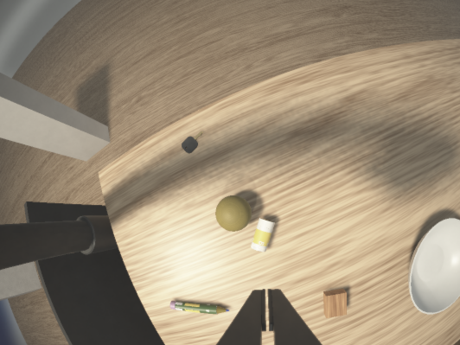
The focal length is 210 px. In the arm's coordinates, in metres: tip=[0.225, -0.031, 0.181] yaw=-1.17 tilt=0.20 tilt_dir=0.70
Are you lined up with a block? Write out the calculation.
Block: at (335, 303)
Going straight down, the gripper lands at: (274, 232)
Error right in the image: about 0.100 m
Error up in the image: about -0.126 m
Image right, in the arm's axes = (cos(yaw), sin(yaw)) = (cos(-1.17), sin(-1.17)) = (0.390, -0.921)
Image up, in the arm's axes = (-sin(yaw), cos(yaw)) = (0.921, 0.390)
Move = error right * image right + error up * image up = 0.100 * (0.390, -0.921) + (-0.126) * (0.921, 0.390) = (-0.077, -0.141) m
Goal = tip + move = (0.225, -0.031) + (-0.077, -0.141) = (0.148, -0.172) m
Distance to move = sqrt((-0.077)^2 + (-0.141)^2) = 0.161 m
Lined up (within 0.02 m)? 0.161 >= 0.02, so no
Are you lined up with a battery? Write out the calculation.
Battery: at (262, 234)
Going straight down, the gripper lands at: (274, 232)
Error right in the image: about -0.018 m
Error up in the image: about 0.000 m
Image right, in the arm's axes = (cos(yaw), sin(yaw)) = (cos(-1.17), sin(-1.17)) = (0.390, -0.921)
Image up, in the arm's axes = (-sin(yaw), cos(yaw)) = (0.921, 0.390)
Move = error right * image right + error up * image up = -0.018 * (0.390, -0.921) + 0.000 * (0.921, 0.390) = (-0.007, 0.017) m
Goal = tip + move = (0.225, -0.031) + (-0.007, 0.017) = (0.218, -0.014) m
Distance to move = sqrt((-0.007)^2 + 0.017^2) = 0.018 m
Lined up (within 0.02 m)? 0.018 < 0.02, so yes
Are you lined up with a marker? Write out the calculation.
Marker: at (197, 308)
Going straight down, the gripper lands at: (274, 232)
Error right in the image: about -0.141 m
Error up in the image: about -0.137 m
Image right, in the arm's axes = (cos(yaw), sin(yaw)) = (cos(-1.17), sin(-1.17)) = (0.390, -0.921)
Image up, in the arm's axes = (-sin(yaw), cos(yaw)) = (0.921, 0.390)
Move = error right * image right + error up * image up = -0.141 * (0.390, -0.921) + (-0.137) * (0.921, 0.390) = (-0.181, 0.076) m
Goal = tip + move = (0.225, -0.031) + (-0.181, 0.076) = (0.044, 0.045) m
Distance to move = sqrt((-0.181)^2 + 0.076^2) = 0.196 m
Lined up (within 0.02 m)? 0.196 >= 0.02, so no
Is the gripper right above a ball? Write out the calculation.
Ball: at (233, 213)
Going straight down, the gripper lands at: (274, 232)
Error right in the image: about -0.056 m
Error up in the image: about 0.036 m
Image right, in the arm's axes = (cos(yaw), sin(yaw)) = (cos(-1.17), sin(-1.17)) = (0.390, -0.921)
Image up, in the arm's axes = (-sin(yaw), cos(yaw)) = (0.921, 0.390)
Move = error right * image right + error up * image up = -0.056 * (0.390, -0.921) + 0.036 * (0.921, 0.390) = (0.011, 0.066) m
Goal = tip + move = (0.225, -0.031) + (0.011, 0.066) = (0.236, 0.035) m
Distance to move = sqrt(0.011^2 + 0.066^2) = 0.067 m
Lined up (within 0.02 m)? 0.067 >= 0.02, so no
